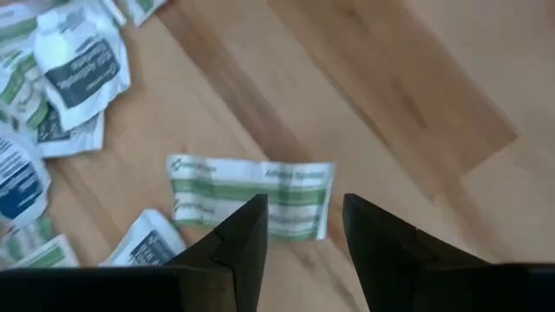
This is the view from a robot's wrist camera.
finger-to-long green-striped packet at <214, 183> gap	5.1 centimeters
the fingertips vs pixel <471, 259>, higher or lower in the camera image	higher
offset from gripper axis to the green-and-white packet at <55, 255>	13.5 centimeters to the left and 4.9 centimeters down
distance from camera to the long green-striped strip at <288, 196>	12.9 centimeters
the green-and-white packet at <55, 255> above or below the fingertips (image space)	below
